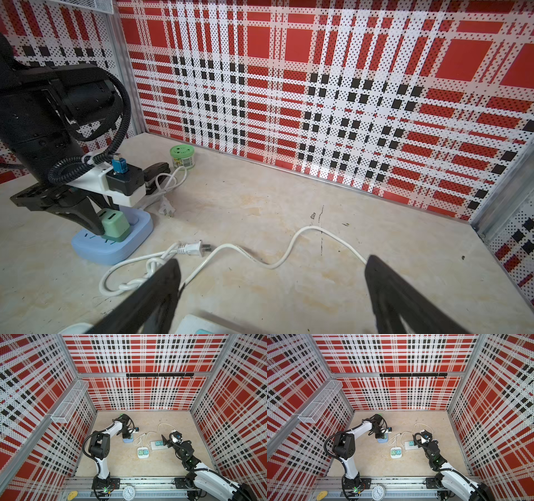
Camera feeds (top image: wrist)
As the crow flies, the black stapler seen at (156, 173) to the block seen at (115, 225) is 20.2 centimeters.
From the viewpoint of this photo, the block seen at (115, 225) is 30.3 centimeters away.
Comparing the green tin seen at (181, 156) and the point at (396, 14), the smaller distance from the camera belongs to the point at (396, 14).
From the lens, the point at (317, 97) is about 54.4 centimeters away.
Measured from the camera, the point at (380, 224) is 44.9 centimeters away.
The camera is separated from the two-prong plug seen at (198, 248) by 33.0 centimeters.
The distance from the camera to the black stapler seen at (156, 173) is 48.7 centimeters.
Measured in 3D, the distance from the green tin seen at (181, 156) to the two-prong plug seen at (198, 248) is 29.7 centimeters.
